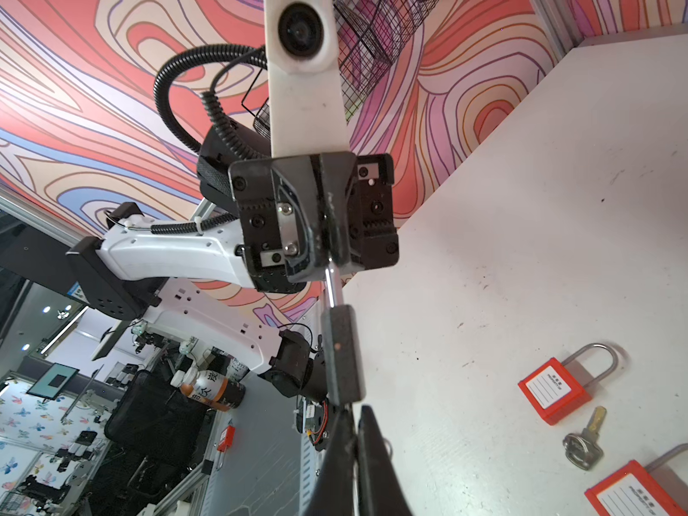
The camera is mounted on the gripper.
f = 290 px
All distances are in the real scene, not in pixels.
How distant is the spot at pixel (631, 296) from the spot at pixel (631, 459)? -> Approximately 138 mm.
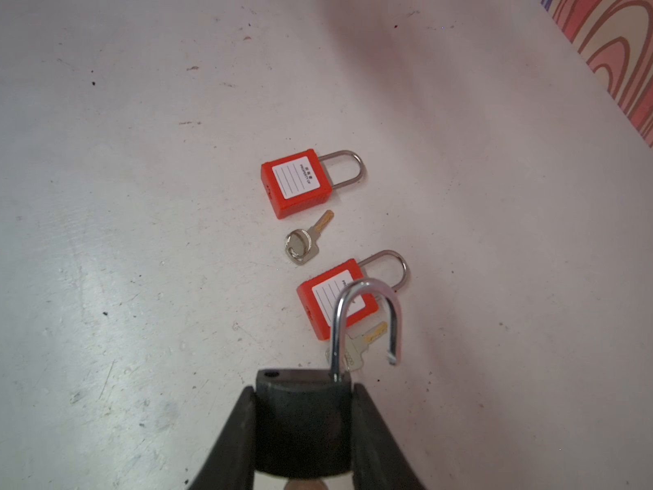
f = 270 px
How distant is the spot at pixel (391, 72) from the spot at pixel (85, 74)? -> Approximately 286 mm.
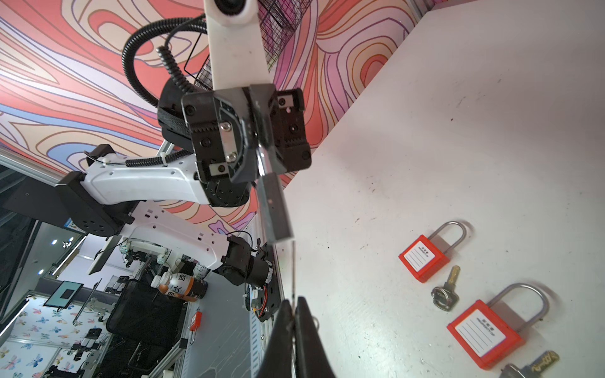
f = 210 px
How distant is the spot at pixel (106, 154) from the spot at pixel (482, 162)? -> Approximately 557 mm.
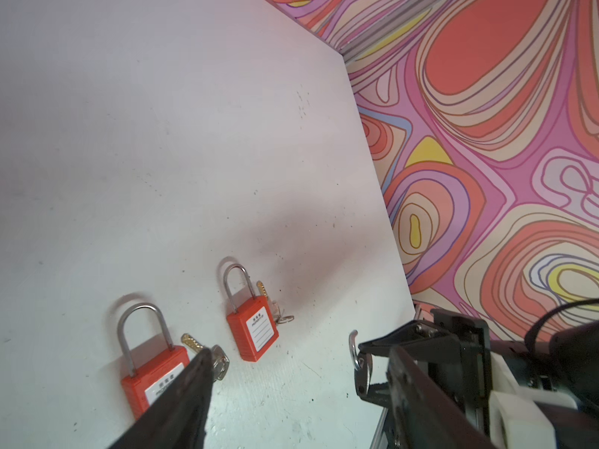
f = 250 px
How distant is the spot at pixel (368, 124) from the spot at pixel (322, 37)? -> Approximately 249 mm.
